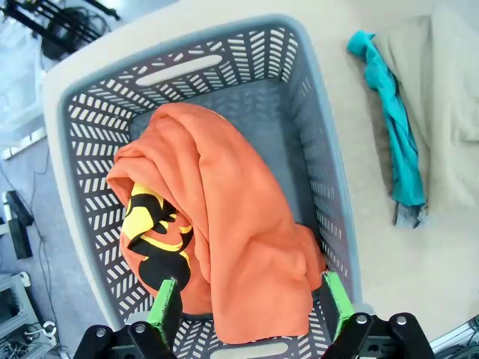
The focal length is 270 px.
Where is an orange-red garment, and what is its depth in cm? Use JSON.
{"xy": [225, 225], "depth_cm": 22.5}
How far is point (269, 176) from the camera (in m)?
0.253
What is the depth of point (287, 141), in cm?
30.4
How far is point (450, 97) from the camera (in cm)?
18.8
